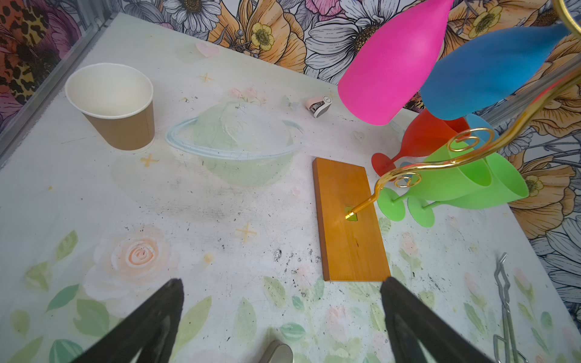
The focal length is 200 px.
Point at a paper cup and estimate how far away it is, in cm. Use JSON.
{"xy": [109, 91], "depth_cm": 28.5}
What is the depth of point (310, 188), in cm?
39.9
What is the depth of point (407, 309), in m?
0.080
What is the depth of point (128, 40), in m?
0.419
